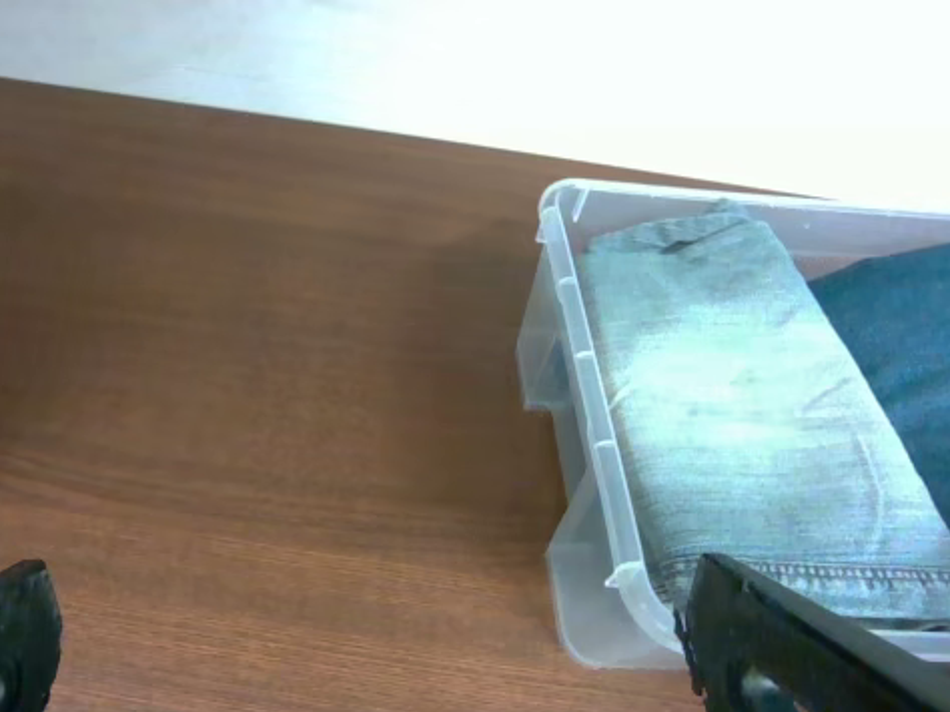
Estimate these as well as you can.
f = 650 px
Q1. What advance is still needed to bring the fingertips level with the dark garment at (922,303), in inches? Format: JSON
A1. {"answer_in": 11.4}

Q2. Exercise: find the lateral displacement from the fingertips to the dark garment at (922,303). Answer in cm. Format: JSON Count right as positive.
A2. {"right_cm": 32.4}

